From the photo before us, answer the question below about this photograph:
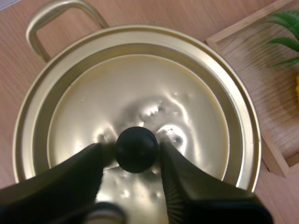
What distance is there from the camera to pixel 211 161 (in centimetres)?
12.9

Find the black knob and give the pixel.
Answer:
(137,141)

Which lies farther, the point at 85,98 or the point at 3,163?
the point at 3,163

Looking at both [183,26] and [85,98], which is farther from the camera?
[183,26]

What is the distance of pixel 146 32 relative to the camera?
12.9 cm

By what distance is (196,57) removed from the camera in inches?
5.05

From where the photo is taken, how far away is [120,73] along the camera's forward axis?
136 millimetres

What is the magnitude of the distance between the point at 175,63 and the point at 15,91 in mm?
181

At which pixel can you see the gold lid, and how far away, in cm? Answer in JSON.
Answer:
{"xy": [139, 88], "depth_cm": 13.6}

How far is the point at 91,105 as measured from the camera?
13.0cm

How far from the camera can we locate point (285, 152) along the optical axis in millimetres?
194

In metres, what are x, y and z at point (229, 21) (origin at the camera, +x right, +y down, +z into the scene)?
(0.090, -0.105, 0.211)

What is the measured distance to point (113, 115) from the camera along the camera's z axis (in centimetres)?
13.5

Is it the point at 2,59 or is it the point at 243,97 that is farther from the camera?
the point at 2,59

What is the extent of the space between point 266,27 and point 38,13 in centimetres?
22.0

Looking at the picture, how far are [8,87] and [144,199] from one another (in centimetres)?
19.2

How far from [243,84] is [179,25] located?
0.121 metres

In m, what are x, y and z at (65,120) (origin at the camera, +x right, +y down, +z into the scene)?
(-0.063, 0.007, 0.131)

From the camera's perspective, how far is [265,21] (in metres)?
0.193
